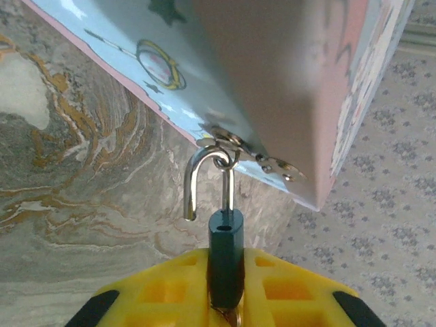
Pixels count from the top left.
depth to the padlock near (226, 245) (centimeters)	8
